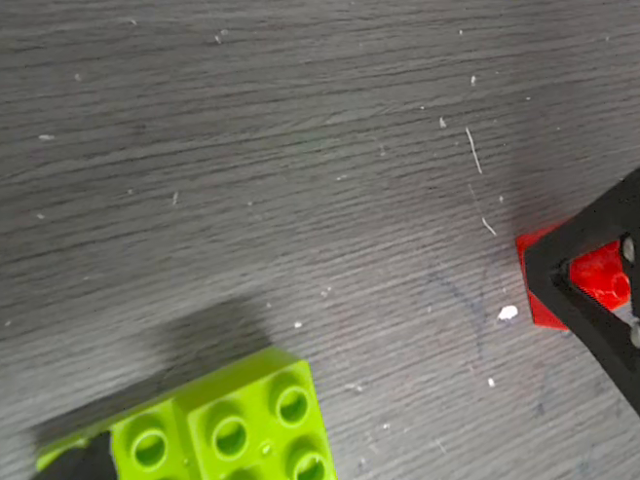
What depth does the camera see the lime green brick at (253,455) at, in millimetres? 173 millimetres
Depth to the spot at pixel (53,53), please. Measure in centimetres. 18.3 centimetres
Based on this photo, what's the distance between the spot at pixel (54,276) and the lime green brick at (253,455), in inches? 2.7 inches
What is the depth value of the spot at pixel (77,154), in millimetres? 185 millimetres
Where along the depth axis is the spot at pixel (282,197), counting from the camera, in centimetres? 20.7 centimetres
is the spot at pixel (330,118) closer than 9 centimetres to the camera No
